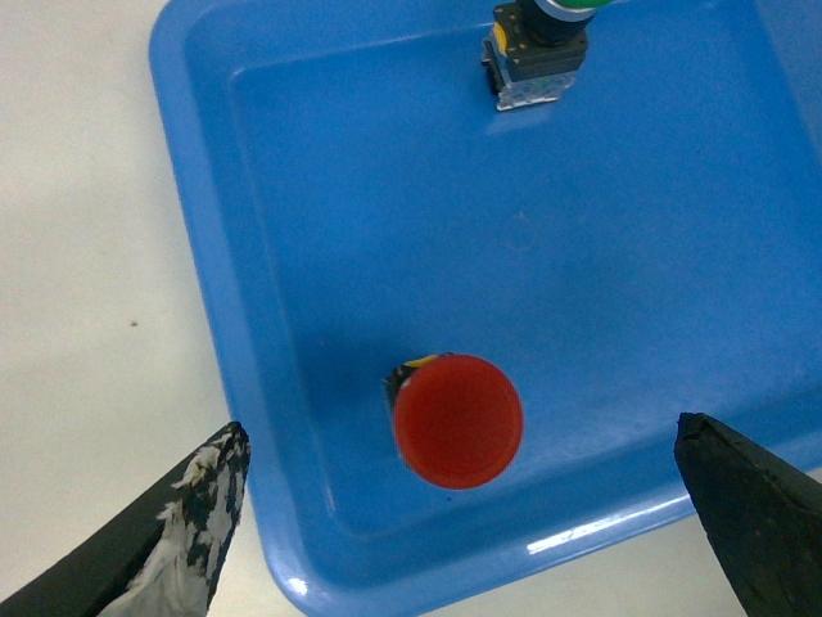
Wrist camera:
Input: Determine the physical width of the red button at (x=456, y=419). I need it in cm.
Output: 3.8 centimeters.
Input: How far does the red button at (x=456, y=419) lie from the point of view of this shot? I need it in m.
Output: 0.149 meters.
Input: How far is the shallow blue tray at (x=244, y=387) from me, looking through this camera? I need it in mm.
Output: 187 millimeters.
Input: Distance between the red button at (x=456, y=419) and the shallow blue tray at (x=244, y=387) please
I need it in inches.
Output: 3.3 inches.
